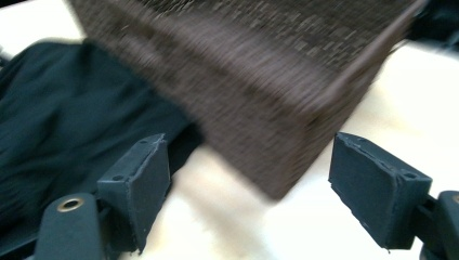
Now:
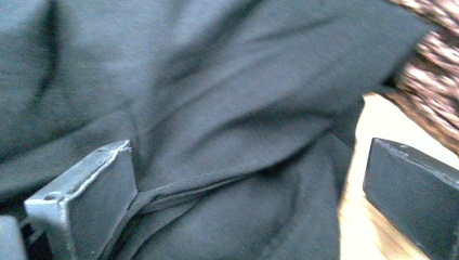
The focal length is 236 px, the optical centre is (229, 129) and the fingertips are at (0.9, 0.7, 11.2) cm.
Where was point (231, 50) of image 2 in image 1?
[133, 145]
